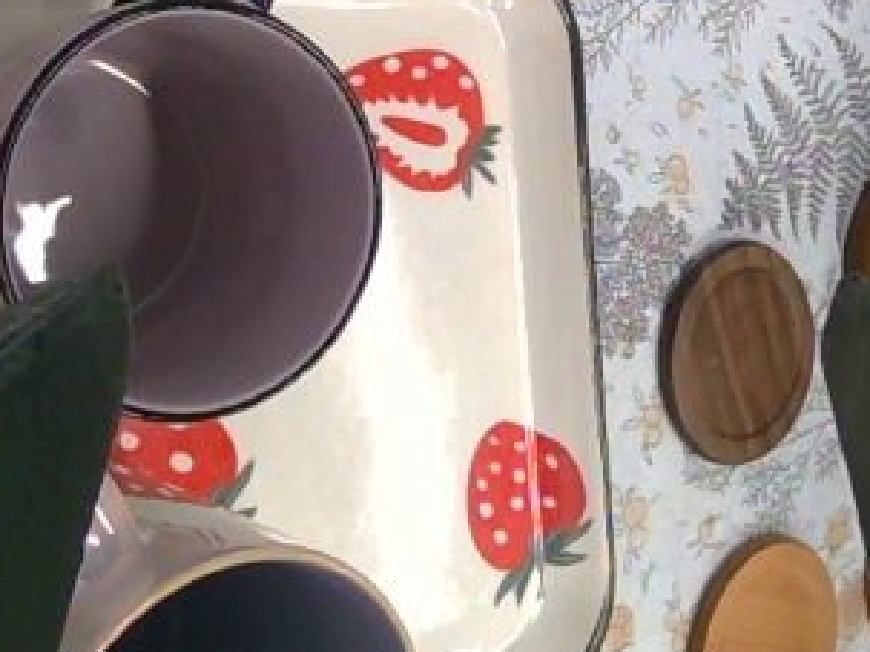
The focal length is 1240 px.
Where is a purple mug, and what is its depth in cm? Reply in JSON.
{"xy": [147, 145], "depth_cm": 33.8}
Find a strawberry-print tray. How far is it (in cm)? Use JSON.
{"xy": [417, 460], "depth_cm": 40.2}
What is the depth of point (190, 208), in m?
0.34
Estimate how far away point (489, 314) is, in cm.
42.0
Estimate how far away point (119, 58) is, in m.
0.33
